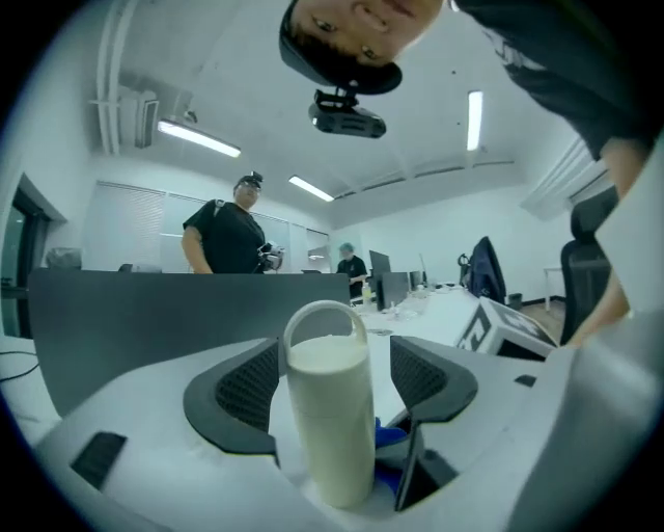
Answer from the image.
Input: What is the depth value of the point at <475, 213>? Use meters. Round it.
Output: The point at <475, 213> is at a depth of 2.5 m.
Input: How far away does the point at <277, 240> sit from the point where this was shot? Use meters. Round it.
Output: By my estimate, the point at <277, 240> is 2.9 m from the camera.
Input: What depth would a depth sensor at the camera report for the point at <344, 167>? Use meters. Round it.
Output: The distance between the lens and the point at <344, 167> is 3.1 m.
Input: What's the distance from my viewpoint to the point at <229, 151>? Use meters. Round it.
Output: The distance from the camera to the point at <229, 151> is 1.5 m.
